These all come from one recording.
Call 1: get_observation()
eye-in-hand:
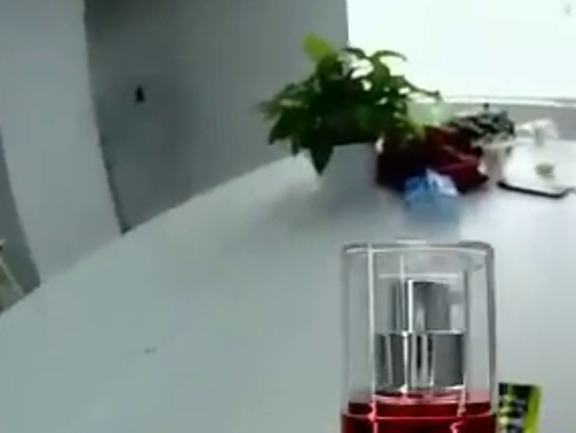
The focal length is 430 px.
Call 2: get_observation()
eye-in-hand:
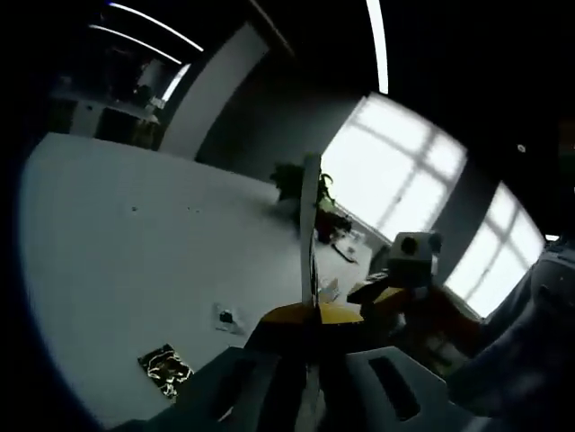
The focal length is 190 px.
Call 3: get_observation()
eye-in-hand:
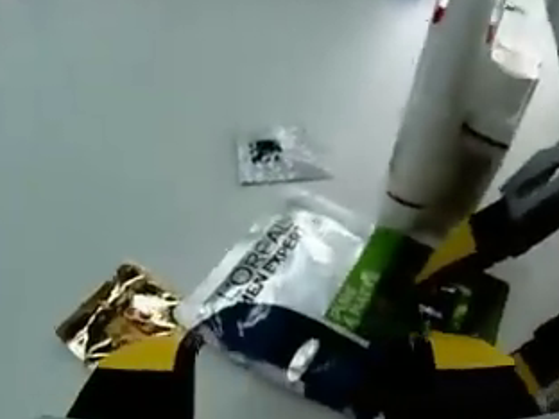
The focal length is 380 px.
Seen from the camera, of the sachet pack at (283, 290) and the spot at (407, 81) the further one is the spot at (407, 81).
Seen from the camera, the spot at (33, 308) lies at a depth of 7 inches.
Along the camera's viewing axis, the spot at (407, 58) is 16 inches out.
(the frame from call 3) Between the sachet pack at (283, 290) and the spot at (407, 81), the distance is 11 inches.
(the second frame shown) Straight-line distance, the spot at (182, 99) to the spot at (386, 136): 108 inches.
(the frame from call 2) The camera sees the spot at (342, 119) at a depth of 94 inches.
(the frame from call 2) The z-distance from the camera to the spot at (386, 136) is 88 inches.
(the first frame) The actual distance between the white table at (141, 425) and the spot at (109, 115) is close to 127 inches.
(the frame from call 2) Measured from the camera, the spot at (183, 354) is 7 inches away.
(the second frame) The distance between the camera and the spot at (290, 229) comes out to 38 inches.
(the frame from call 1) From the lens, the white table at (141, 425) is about 15 inches away.
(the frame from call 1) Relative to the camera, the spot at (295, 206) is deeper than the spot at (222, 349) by 20 inches.
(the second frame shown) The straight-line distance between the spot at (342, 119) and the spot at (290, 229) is 84 inches.
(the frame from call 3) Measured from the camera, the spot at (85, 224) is 9 inches away.
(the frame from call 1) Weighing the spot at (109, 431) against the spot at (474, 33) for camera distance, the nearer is the spot at (109, 431).
